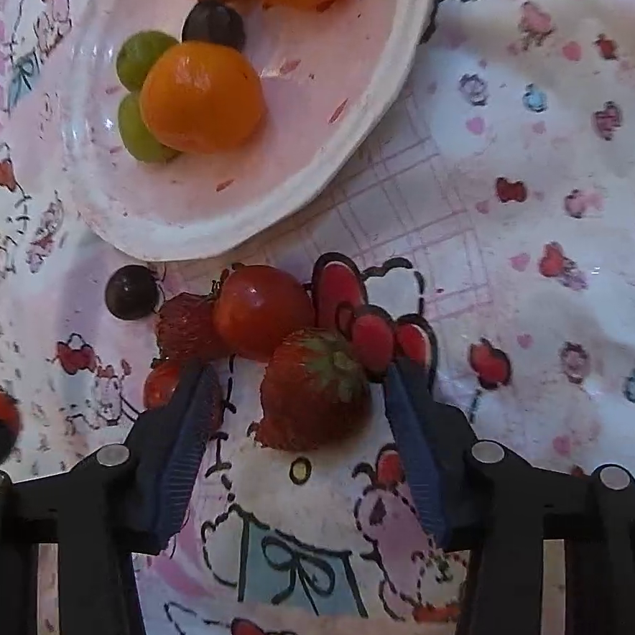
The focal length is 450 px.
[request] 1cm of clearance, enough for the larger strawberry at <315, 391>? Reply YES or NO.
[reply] NO
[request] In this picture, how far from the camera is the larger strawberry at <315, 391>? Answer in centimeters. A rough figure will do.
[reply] 11cm
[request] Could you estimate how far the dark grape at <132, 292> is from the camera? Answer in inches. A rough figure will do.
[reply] 7in
